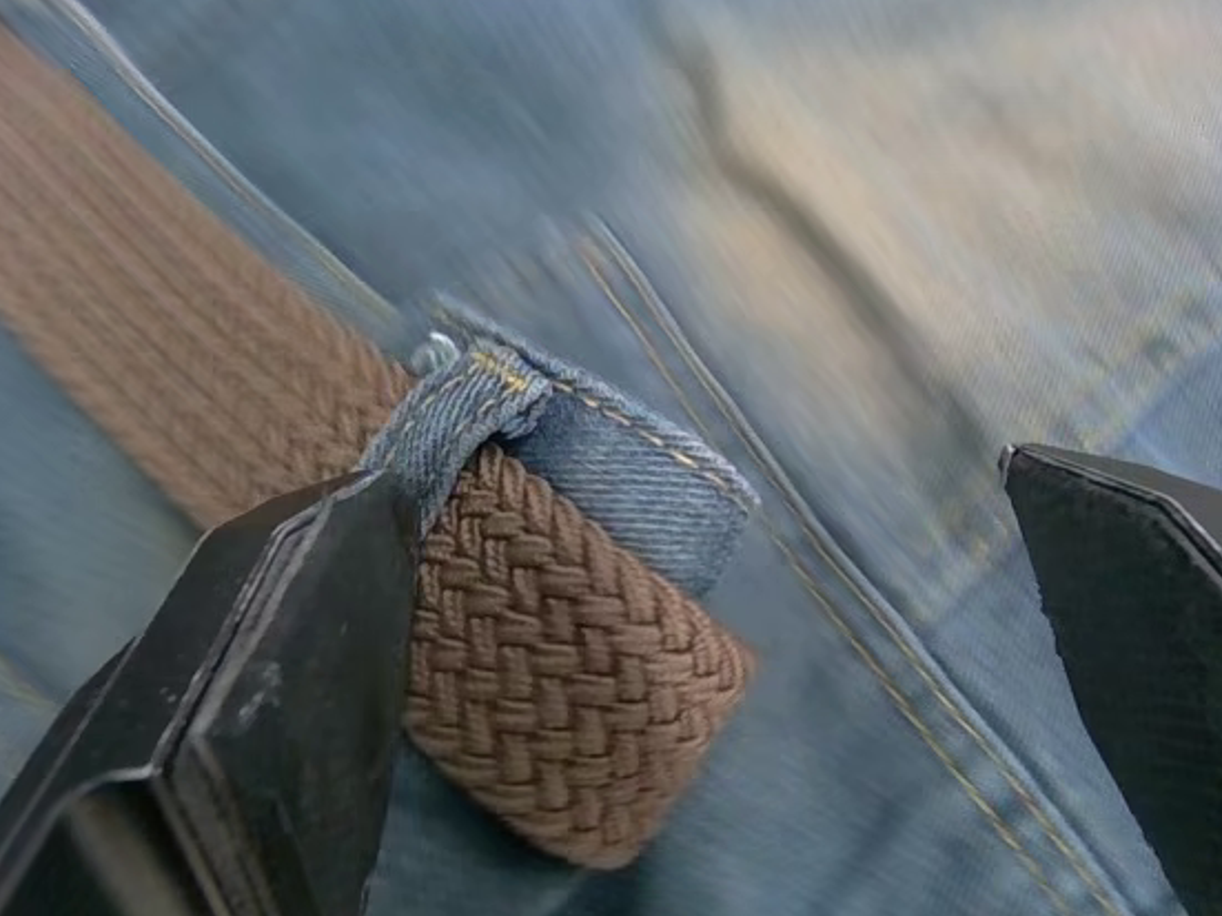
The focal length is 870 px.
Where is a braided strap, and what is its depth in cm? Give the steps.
Pixel: (577, 686)
Edge pixels: (455, 781), (634, 559)
Size in pixels = √((634 - 455)² + (781 - 559)²) = 285 px
Physical size ≈ 3.2 cm
Depth = focal length × physical size / size in pixels = 870 × 3.2 / 285 = 9.8 cm
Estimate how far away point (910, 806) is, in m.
0.116
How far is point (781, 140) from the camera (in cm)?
15.7
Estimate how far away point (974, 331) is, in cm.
14.2
